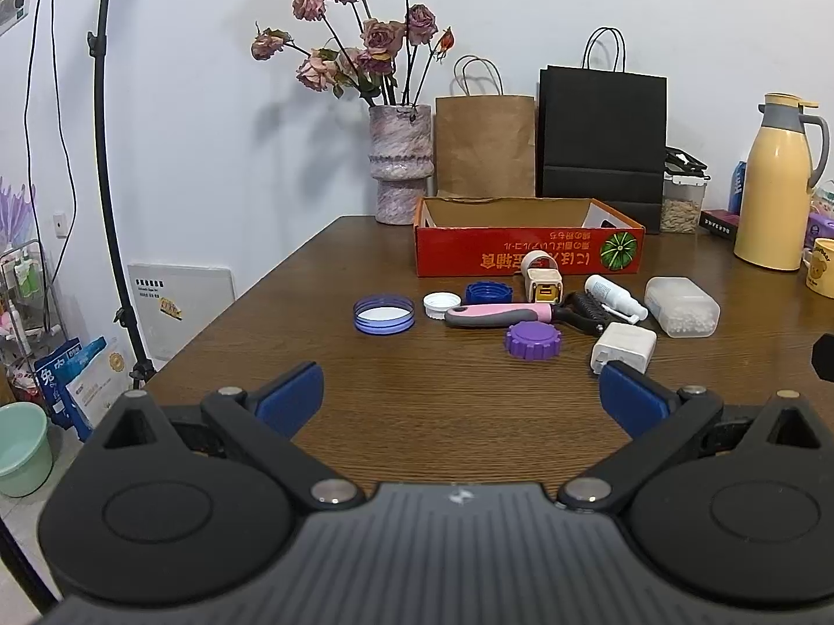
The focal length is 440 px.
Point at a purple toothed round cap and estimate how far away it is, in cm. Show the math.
Location: (530, 340)
Edges: (504, 340), (560, 340)
Apparent size = 560 - 504 = 56 px
Physical size ≈ 5.3 cm
Distance = focal length * physical size / apparent size = 440 * 5.3 / 56 = 41.6 cm
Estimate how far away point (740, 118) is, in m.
0.869
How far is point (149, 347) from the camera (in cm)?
114.7
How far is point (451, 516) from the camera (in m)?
0.054
